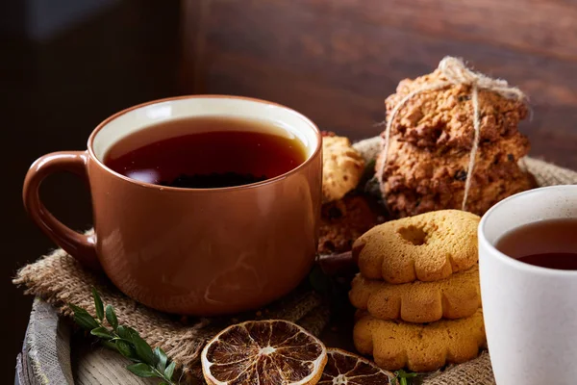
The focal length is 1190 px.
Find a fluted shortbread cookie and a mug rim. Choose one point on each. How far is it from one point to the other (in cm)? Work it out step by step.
Fluted shortbread cookie: pixel (419, 342), depth ≈ 54.4 cm
Mug rim: pixel (210, 189), depth ≈ 52.8 cm
Difference in the image plane ≈ 11.7 cm
Depth difference = 54.4 - 52.8 = 1.6 cm
Total distance = √(difference in the image plane² + depth difference²) = √(11.7² + 1.6²) = 11.8 cm
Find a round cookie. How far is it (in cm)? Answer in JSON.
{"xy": [419, 297], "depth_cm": 54.0}
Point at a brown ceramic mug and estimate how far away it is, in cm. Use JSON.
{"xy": [193, 220], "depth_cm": 53.2}
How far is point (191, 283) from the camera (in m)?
0.547
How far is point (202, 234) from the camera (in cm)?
53.5
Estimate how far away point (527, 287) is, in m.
0.470
